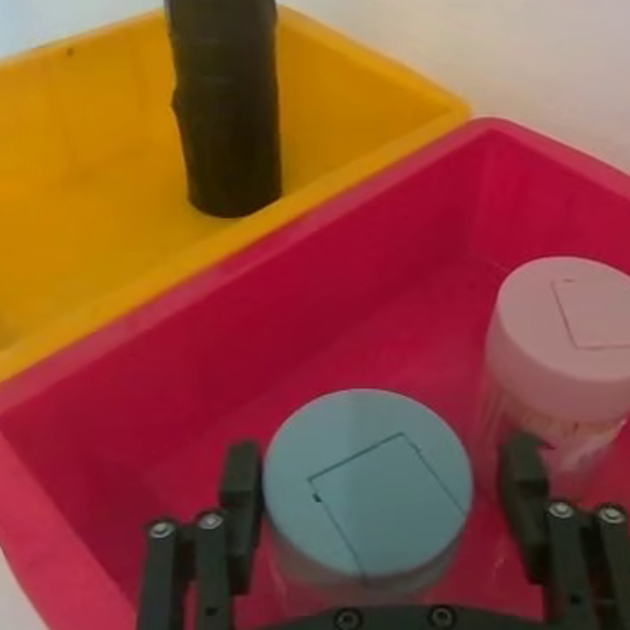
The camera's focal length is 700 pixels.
> The blue-lidded jar at (x=366, y=480) — how wide is it in reality? Answer in inches.
2.0 inches.
> Depth reading at the pink-lidded jar at (x=572, y=332)? Answer in inches.
7.9 inches.
> If you measured straight from the pink-lidded jar at (x=572, y=332) to the blue-lidded jar at (x=366, y=480) with a ruler, what would you get? Answer in inches.
3.1 inches.
> Camera-to-blue-lidded jar at (x=366, y=480) range? Answer in inches.
6.4 inches.
